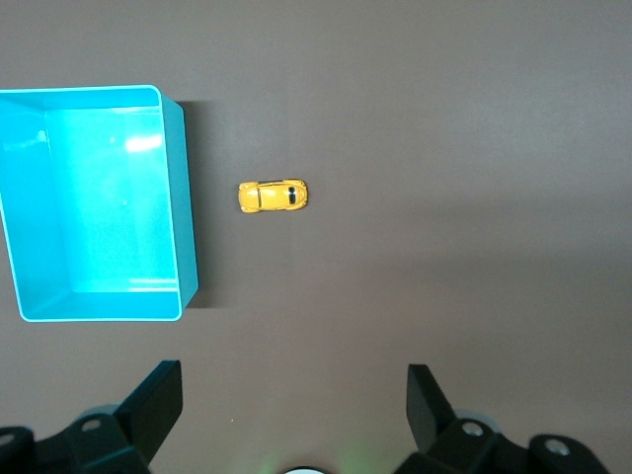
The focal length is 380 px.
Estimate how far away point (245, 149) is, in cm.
59.5
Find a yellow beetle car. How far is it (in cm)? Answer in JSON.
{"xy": [286, 195], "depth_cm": 57.4}
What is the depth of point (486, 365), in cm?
65.6
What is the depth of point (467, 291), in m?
0.630
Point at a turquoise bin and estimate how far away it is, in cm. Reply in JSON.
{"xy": [95, 197], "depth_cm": 61.8}
